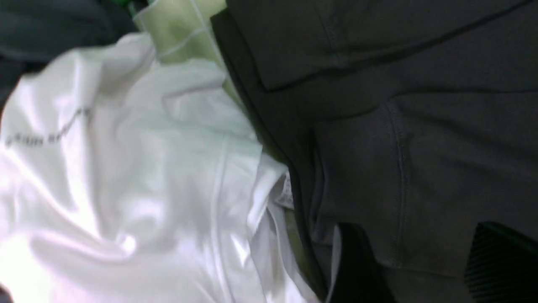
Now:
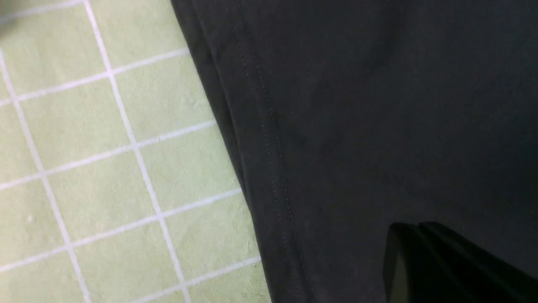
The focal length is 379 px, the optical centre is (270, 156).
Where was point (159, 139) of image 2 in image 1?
out of view
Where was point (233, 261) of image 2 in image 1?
out of view
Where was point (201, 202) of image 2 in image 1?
out of view
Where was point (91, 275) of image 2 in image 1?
out of view
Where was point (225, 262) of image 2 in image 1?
out of view
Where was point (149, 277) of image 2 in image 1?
out of view
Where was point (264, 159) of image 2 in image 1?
out of view
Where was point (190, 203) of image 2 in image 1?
out of view
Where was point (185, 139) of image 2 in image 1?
out of view
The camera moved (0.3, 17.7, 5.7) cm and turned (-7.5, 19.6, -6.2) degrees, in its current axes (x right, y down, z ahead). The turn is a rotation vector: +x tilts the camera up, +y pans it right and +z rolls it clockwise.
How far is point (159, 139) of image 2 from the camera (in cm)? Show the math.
In image 1: out of view, so can't triangulate
Depth by eye ≈ 20.2 cm
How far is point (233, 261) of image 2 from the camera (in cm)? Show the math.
In image 1: out of view, so can't triangulate
Depth by eye ≈ 20.9 cm
